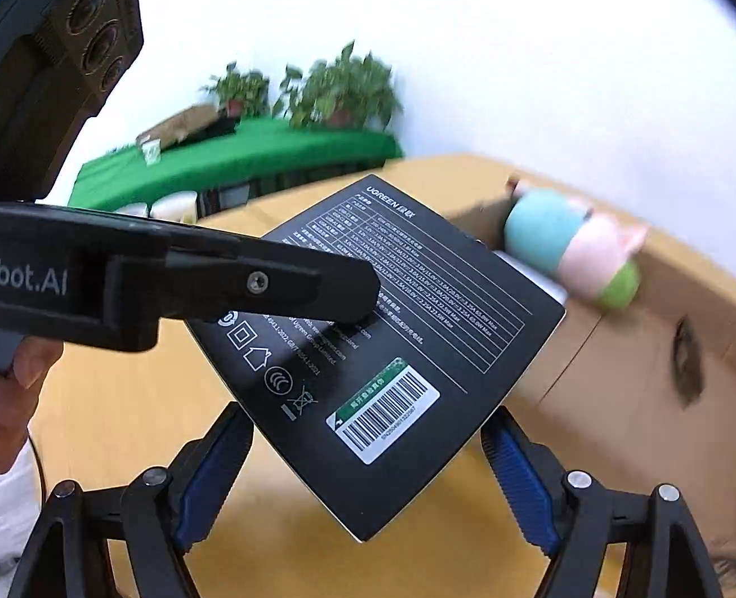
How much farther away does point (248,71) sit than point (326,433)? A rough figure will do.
approximately 176 centimeters
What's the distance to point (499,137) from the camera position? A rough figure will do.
approximately 94 centimeters
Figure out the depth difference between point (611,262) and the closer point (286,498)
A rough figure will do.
approximately 12 centimeters
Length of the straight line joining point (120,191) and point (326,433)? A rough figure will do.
approximately 102 centimeters
